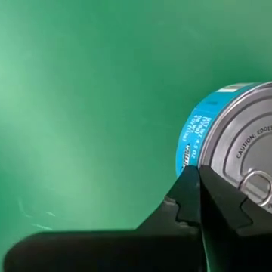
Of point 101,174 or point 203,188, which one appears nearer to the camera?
point 203,188

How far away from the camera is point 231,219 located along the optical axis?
0.060 m

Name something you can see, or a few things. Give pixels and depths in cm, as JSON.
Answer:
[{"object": "blue-labelled tin", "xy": [267, 151], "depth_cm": 11.1}]

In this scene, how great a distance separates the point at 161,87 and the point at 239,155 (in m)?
0.084

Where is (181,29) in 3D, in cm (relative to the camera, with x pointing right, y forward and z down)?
(3.0, 15.8, -7.0)

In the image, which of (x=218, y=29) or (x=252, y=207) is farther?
(x=218, y=29)

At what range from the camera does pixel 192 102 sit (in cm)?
16.8

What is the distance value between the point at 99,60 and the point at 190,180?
0.132 meters

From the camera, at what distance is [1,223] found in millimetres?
287

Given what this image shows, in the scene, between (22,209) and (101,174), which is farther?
(22,209)

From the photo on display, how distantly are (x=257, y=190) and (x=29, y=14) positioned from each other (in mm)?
202

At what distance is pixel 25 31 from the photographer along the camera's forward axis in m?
0.205

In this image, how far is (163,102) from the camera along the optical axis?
0.177 metres

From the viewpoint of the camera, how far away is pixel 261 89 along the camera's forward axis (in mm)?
103

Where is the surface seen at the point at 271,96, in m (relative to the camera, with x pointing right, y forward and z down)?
(0.062, 0.104, -0.018)

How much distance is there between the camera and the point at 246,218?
0.190 ft

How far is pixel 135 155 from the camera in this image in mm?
199
